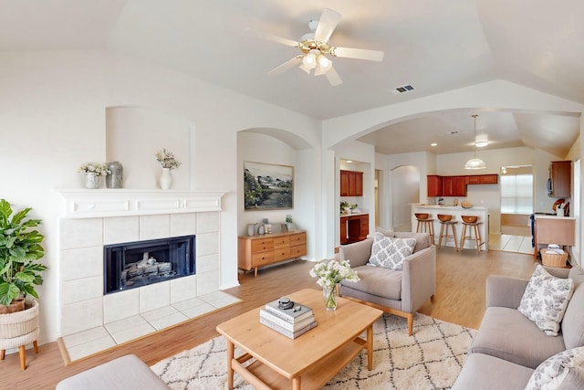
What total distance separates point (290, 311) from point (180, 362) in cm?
116

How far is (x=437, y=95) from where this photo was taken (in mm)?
4344

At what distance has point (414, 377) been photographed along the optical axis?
7.14ft

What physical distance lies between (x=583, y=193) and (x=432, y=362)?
3.13m

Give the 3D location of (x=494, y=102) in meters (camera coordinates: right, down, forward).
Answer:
(2.75, -1.25, 3.89)

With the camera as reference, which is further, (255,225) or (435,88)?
(255,225)

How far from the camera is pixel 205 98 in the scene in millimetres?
4039

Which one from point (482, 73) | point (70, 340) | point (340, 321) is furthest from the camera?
point (482, 73)

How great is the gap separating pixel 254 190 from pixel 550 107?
4.45 metres

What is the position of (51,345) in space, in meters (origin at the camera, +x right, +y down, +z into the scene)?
(-2.29, 1.44, 2.73)

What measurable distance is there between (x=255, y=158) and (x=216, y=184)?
1.34 meters

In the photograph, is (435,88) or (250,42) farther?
(435,88)

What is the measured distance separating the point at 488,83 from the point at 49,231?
5547 millimetres

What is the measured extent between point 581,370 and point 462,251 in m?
6.52

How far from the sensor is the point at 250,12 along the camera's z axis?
8.14ft

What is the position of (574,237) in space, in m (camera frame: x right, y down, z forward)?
(4.88, 0.74, 4.93)

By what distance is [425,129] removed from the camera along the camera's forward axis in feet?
21.9

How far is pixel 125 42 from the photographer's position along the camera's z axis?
9.98 ft

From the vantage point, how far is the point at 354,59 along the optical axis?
10.8ft

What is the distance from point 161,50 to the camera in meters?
3.21

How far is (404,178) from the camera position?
1170 cm

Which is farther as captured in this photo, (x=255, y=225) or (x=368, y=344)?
(x=255, y=225)

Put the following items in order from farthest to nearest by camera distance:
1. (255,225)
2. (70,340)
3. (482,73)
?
(255,225) > (482,73) > (70,340)
